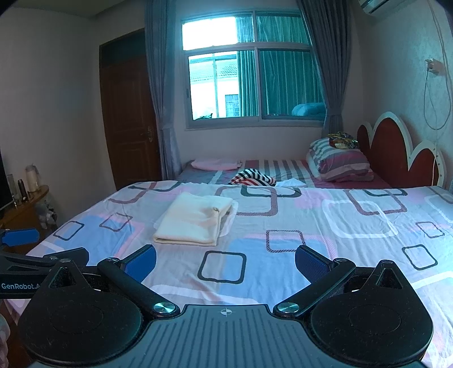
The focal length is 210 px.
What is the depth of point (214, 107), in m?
2.430
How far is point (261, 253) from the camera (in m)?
0.515
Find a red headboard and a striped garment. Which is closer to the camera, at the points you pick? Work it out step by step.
Red headboard: at (403, 166), depth ≈ 118.1 cm
Striped garment: at (250, 177), depth ≈ 138.5 cm
Compare the depths: 118.1 < 138.5
Closer to the camera: red headboard
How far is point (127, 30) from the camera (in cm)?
191.1
